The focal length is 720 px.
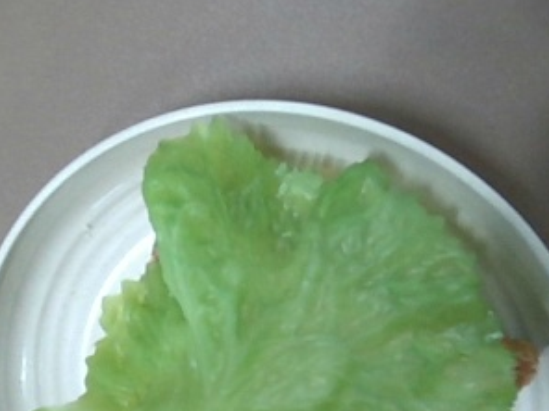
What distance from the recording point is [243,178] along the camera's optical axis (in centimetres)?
19.1

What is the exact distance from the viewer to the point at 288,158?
212mm

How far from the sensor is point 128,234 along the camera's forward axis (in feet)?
0.76

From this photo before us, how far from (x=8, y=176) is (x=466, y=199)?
0.16 meters

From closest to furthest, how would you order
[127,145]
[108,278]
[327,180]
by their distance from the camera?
[327,180] → [127,145] → [108,278]

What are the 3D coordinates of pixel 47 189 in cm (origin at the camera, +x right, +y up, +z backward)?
(-7.0, 0.5, -22.0)

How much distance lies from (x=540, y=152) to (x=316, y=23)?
2.98 inches

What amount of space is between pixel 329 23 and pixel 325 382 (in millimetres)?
109

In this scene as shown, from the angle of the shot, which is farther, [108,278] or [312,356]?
[108,278]

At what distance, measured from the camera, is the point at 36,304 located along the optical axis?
9.46 inches

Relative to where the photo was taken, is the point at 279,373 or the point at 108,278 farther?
the point at 108,278

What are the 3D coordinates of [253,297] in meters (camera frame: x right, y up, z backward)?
(-0.005, -0.023, -0.176)

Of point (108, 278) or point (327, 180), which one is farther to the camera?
point (108, 278)

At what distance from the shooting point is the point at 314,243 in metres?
0.18

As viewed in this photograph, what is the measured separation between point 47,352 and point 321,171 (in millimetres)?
118

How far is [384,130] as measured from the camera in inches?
7.79

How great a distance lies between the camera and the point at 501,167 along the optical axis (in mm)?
218

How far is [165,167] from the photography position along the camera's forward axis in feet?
0.62

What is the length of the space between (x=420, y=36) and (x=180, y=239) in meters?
0.09

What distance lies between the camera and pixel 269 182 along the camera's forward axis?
192 mm

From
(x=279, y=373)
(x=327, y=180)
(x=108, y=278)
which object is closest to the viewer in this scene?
(x=279, y=373)

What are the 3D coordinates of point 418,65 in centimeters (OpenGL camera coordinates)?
(4.1, 4.0, -21.9)
